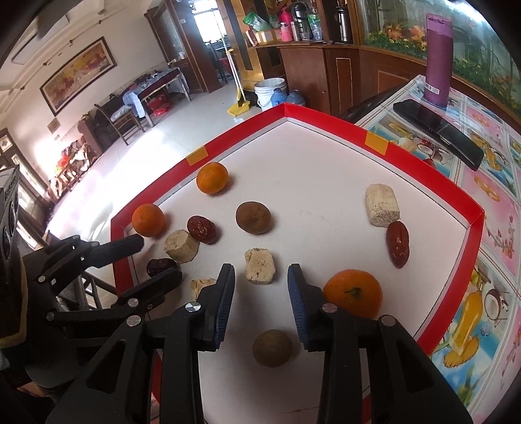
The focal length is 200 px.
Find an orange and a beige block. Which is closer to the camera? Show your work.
Orange: at (353, 292), depth ≈ 8.6 cm
Beige block: at (259, 266), depth ≈ 12.6 cm
Comparison: 8.6 < 12.6
Answer: orange
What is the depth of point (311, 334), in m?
0.07
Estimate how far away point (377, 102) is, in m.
0.25
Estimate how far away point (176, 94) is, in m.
3.26
